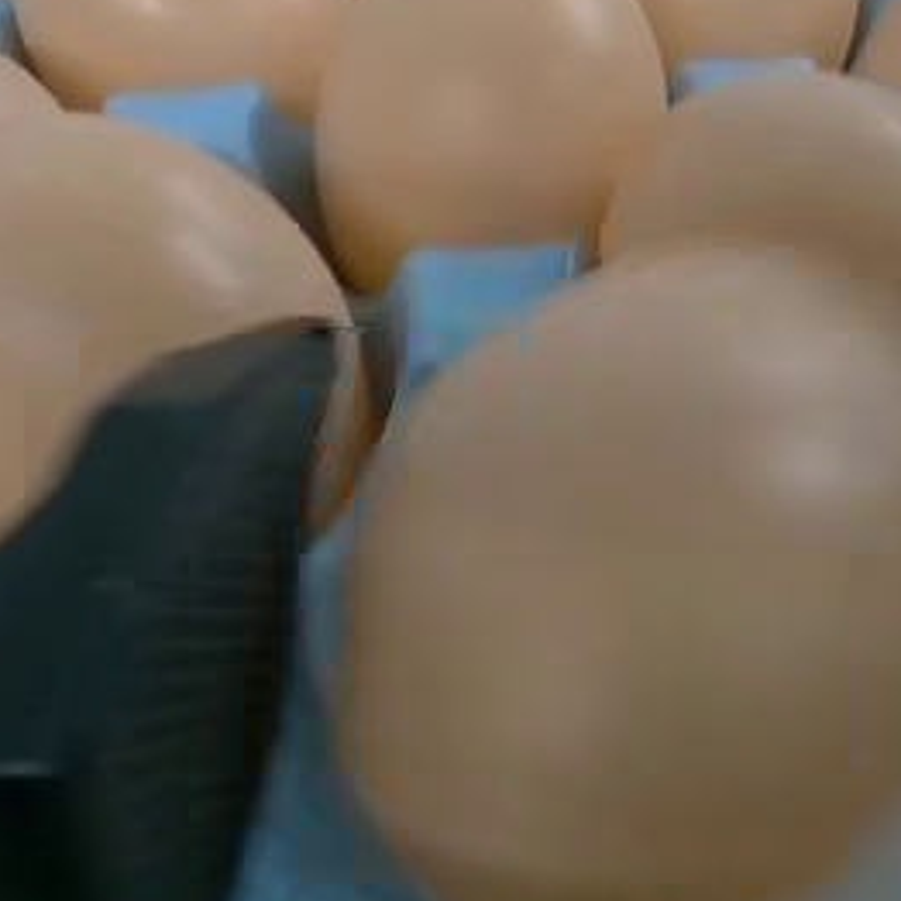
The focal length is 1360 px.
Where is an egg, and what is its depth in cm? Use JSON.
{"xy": [496, 91], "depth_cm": 14.6}
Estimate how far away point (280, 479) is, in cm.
8.7
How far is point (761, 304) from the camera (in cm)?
9.2
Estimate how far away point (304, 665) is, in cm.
9.0
